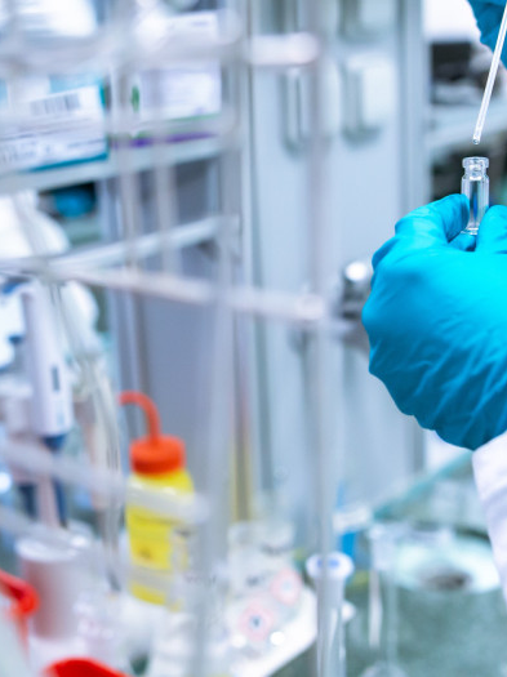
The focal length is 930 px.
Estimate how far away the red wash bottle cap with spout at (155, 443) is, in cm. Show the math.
Endpoints: (138, 391), (153, 476)
True span: about 9.2 cm
Apparent span = sqrt((153 - 138)^2 + (476 - 391)^2) = 86 px
Distance = focal length * true span / apparent span = 930 * 9.2 / 86 = 99.5 cm
